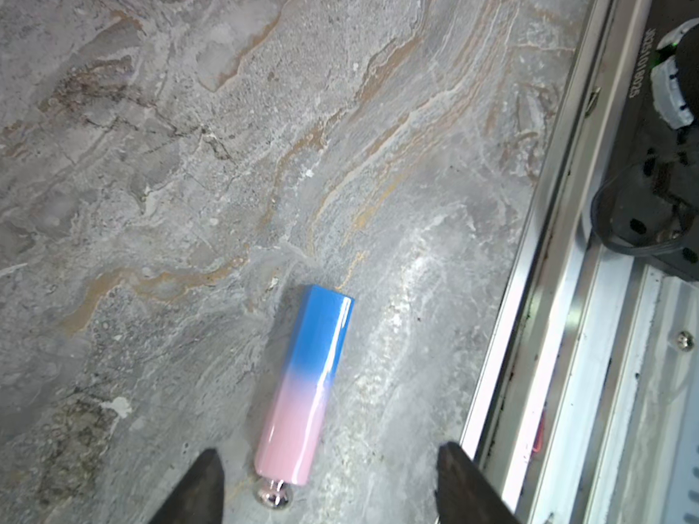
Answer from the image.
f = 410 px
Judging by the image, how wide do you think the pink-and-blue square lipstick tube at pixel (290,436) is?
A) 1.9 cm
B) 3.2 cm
A
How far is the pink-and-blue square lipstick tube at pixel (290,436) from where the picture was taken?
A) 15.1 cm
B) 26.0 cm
A
